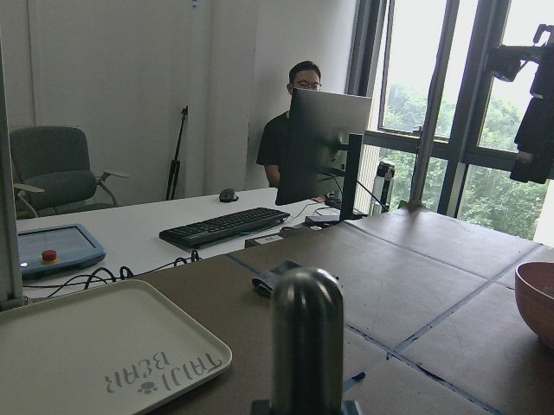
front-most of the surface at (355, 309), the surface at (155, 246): surface at (355, 309)
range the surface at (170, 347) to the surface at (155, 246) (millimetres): 591
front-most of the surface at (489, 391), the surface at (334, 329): surface at (334, 329)
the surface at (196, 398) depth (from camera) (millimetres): 449
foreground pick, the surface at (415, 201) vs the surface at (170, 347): surface at (170, 347)
